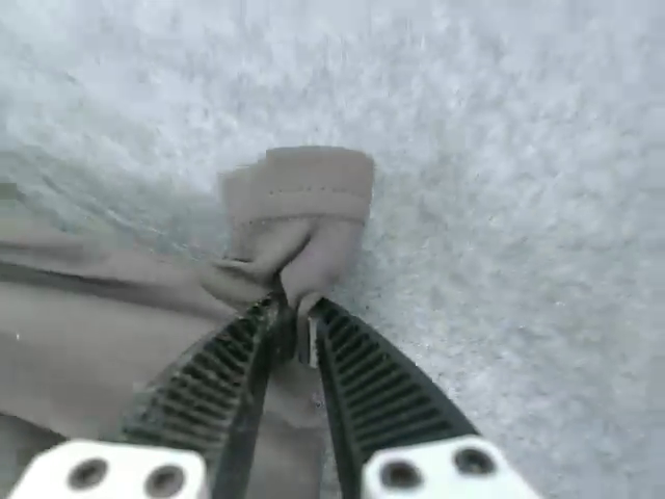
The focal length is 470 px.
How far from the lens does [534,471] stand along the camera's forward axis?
206 millimetres

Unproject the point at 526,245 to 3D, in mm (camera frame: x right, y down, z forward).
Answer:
(81, 1, 192)

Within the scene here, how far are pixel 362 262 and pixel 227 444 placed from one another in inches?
4.57

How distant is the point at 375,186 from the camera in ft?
0.61

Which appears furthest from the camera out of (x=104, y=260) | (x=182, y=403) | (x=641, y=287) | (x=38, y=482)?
(x=641, y=287)

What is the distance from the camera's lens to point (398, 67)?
181 millimetres

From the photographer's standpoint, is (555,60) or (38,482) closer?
(38,482)

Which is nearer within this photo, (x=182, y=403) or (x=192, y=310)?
(x=182, y=403)

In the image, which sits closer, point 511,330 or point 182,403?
point 182,403

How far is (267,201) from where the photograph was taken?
0.17 meters

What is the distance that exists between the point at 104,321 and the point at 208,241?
47mm

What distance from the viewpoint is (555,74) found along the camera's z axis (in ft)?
0.60

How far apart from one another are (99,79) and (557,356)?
213 mm

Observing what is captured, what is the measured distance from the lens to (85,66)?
0.585 feet

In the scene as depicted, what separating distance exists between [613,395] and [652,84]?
0.419 ft

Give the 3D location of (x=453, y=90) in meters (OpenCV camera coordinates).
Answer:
(0.049, -0.059, 0.182)

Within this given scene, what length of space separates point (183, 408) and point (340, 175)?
0.10 metres

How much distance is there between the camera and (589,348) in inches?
7.80

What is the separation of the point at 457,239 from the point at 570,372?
0.07 m

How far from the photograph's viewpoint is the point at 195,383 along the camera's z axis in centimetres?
9.5

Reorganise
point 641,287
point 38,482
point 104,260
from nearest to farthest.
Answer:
point 38,482, point 104,260, point 641,287

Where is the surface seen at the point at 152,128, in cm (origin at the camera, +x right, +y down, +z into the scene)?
(-6.7, -4.4, 18.2)

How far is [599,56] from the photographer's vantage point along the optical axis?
0.18 metres
